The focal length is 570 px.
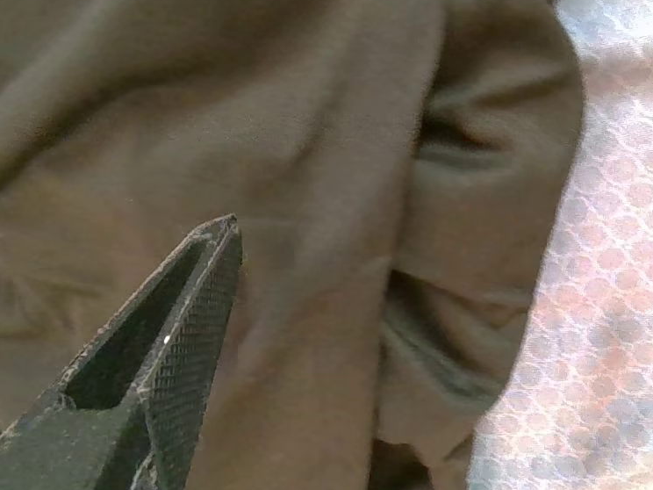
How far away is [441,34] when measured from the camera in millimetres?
138

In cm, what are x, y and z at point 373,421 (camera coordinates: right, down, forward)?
(1.5, 5.5, 17.8)

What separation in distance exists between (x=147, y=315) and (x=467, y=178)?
8.8cm

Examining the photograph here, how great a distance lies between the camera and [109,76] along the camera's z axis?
0.169m

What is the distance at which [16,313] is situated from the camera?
20.7 centimetres

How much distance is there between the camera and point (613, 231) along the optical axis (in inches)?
5.97

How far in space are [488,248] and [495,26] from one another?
0.194 ft

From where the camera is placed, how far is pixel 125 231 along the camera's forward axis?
180 millimetres

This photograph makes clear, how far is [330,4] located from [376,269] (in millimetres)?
72

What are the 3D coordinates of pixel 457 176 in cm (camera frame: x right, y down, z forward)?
(3.5, -1.8, 14.8)

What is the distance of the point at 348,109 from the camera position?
0.501 feet

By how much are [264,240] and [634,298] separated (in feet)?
0.359

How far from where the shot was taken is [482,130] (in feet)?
0.474

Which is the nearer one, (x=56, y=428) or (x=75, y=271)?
(x=56, y=428)

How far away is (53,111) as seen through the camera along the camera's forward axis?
17.6 centimetres

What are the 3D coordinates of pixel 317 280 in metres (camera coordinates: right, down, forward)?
(-0.002, 0.010, 0.165)

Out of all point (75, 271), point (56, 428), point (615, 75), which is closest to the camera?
point (56, 428)

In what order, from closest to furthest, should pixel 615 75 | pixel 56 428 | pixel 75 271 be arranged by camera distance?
pixel 56 428 < pixel 615 75 < pixel 75 271

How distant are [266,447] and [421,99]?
0.119 meters

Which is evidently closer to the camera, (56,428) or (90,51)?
(56,428)

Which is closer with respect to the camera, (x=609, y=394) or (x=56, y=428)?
(x=56, y=428)

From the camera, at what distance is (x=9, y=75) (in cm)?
18.2

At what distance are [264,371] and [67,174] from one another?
0.273 feet
